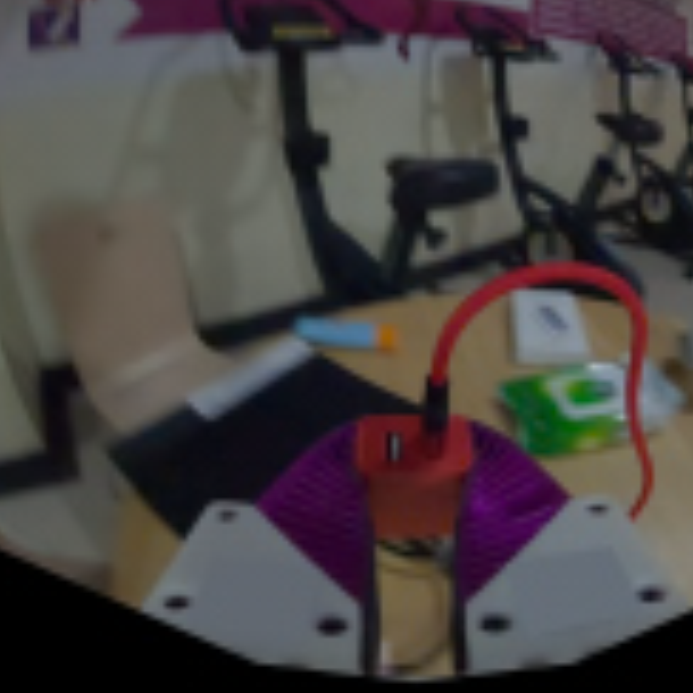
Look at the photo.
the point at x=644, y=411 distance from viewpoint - 1.7ft
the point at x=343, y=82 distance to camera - 6.1ft
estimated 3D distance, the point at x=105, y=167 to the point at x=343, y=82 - 3.4ft
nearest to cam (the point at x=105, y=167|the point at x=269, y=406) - The point at x=269, y=406
